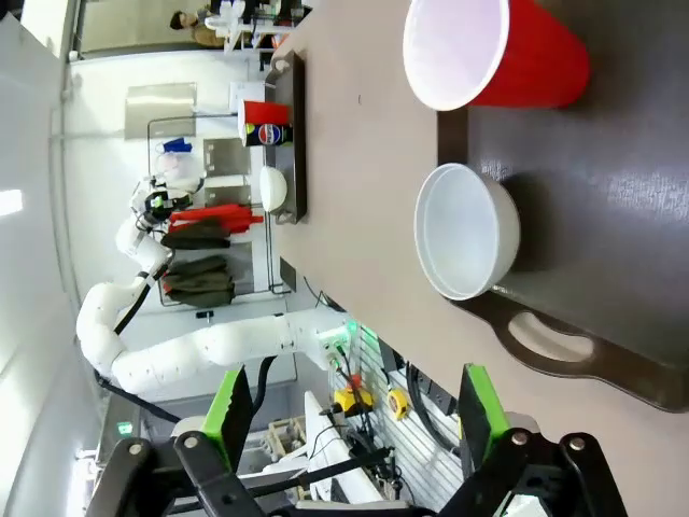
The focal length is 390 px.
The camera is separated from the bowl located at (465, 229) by 0.35 m.
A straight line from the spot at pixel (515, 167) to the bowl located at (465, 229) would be 0.08 m long.
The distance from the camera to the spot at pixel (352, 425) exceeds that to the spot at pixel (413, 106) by 0.56 m.
